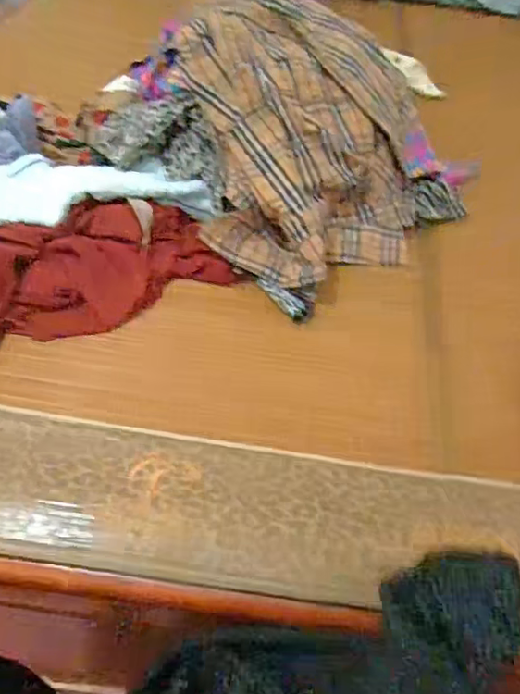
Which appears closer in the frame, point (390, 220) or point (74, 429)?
point (74, 429)

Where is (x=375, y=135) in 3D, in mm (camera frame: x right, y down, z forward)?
(150, -275, 735)

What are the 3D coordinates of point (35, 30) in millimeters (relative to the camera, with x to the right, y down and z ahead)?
(-481, -679, 1219)

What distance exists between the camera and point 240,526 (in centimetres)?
51.2

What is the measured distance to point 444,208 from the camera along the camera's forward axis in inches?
32.29

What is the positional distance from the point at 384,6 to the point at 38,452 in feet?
4.729

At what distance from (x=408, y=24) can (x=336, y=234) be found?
3.450ft

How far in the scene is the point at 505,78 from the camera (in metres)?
1.444

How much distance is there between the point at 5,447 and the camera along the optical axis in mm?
537

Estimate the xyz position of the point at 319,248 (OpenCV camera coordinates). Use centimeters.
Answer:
(6.7, -11.1, 63.8)

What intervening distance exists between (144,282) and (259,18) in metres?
0.390

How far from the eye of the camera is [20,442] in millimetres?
540

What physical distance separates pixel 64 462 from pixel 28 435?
47 mm

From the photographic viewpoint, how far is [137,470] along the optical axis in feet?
1.760

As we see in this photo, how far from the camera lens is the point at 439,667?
0.430 metres

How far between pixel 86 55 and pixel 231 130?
0.733m

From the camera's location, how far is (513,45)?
4.640 feet

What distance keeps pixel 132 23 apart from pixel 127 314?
3.123 ft

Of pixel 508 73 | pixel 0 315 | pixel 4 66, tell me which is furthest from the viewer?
pixel 508 73

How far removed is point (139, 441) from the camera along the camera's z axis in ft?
1.829

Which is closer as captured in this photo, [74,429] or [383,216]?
[74,429]

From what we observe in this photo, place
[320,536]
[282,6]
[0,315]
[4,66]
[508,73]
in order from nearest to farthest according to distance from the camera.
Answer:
[320,536] → [0,315] → [282,6] → [4,66] → [508,73]

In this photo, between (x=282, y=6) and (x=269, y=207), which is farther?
(x=282, y=6)
